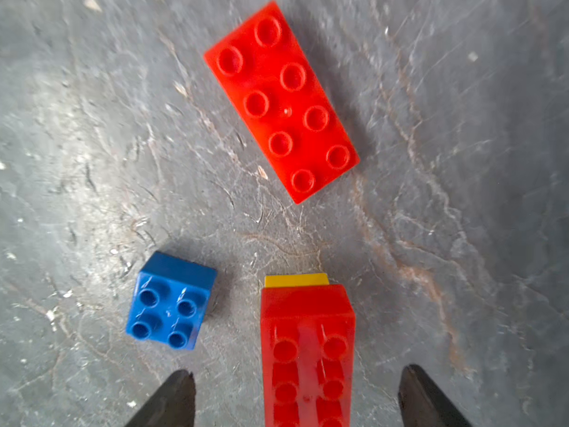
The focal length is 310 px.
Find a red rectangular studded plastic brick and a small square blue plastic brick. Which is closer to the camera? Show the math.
Red rectangular studded plastic brick: at (259, 65), depth ~ 11.4 cm
Small square blue plastic brick: at (172, 293), depth ~ 13.9 cm
Depths: 11.4 < 13.9
Closer to the camera: red rectangular studded plastic brick
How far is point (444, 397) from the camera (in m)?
0.082
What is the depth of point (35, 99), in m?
0.130
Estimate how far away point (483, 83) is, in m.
0.141
